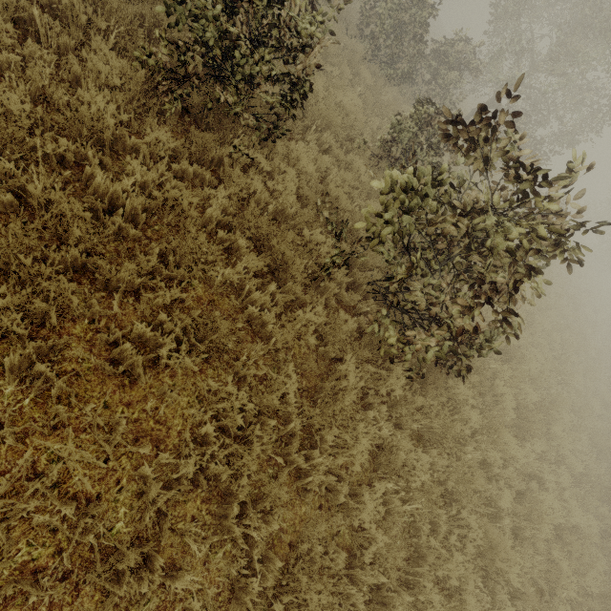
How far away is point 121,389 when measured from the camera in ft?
9.55

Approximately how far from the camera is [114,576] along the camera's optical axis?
7.83ft

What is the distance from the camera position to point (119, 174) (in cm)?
380

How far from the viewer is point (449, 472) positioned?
5.00 meters

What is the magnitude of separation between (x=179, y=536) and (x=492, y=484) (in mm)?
5632

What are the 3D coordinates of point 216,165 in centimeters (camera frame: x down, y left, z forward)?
(-220, 141, 481)

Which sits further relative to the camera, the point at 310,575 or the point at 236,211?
the point at 236,211

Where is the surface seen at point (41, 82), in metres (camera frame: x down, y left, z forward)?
(-2.35, 2.79, 3.22)

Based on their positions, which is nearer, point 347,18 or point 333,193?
point 333,193

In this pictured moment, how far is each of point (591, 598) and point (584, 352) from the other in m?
12.2

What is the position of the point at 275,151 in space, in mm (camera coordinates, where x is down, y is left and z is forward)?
(-2780, 542, 5508)

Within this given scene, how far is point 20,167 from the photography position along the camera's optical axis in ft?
9.76

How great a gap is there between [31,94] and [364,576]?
6222 mm

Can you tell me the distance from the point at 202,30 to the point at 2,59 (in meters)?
2.18

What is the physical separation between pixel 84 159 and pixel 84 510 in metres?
3.57

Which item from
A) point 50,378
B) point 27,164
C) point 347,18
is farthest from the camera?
point 347,18

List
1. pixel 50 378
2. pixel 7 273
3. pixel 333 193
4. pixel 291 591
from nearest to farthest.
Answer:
pixel 50 378
pixel 7 273
pixel 291 591
pixel 333 193

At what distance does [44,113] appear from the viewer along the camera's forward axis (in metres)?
3.53

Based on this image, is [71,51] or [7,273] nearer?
[7,273]

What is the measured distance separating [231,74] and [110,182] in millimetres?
2431

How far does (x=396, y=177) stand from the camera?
3.63 meters

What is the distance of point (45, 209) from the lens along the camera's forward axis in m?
3.11

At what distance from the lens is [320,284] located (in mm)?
4516
